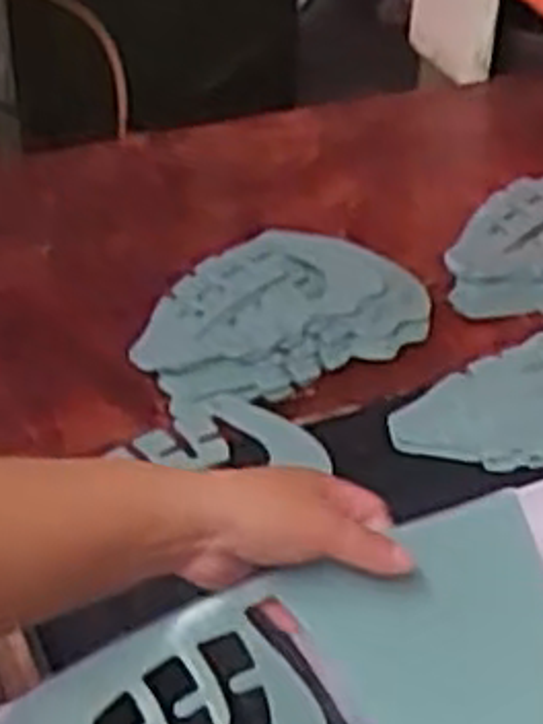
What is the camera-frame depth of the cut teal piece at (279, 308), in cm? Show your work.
Edges: (134, 367), (404, 267)
True size across the line of sight ≈ 20.3 cm
Size in pixels = sqrt((404 - 134)^2 + (367 - 267)^2) = 288 px
Focal length ≈ 1350 px
Depth = focal length * true size / size in pixels = 1350 * 20.3 / 288 = 95.2 cm
